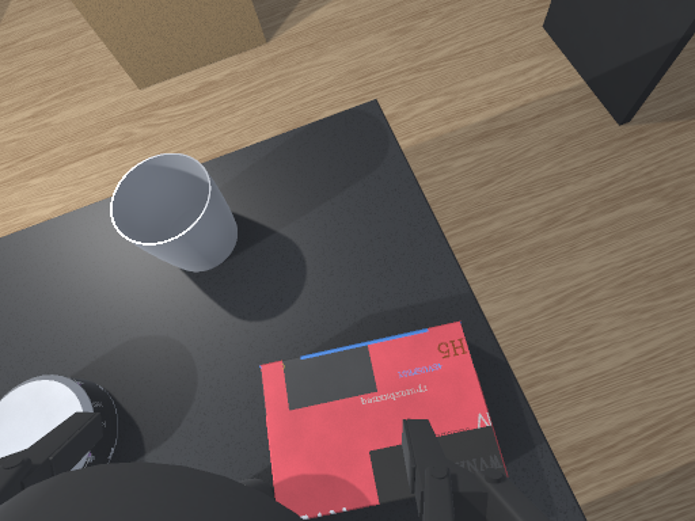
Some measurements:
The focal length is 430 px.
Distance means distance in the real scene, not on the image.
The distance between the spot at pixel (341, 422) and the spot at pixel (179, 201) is 23 centimeters.
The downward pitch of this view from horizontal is 67 deg.
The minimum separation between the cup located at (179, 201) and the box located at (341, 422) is 10 centimeters.
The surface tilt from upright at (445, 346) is 90 deg.
